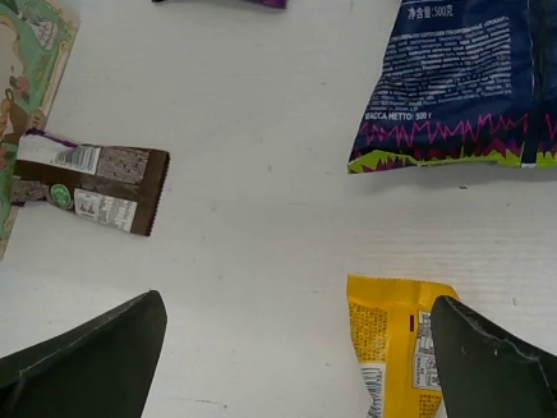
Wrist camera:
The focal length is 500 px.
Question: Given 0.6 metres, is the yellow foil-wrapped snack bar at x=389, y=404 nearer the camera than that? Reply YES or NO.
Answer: YES

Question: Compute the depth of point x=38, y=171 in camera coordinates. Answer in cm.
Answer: Maybe 38.6 centimetres.

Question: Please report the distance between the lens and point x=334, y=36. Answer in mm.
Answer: That's 355 millimetres.

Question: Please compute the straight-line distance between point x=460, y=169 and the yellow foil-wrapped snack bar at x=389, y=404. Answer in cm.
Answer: Roughly 14.7 centimetres in a straight line.

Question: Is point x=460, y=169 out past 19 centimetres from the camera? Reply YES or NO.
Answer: YES

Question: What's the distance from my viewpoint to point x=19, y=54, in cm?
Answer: About 40.4 centimetres from the camera.

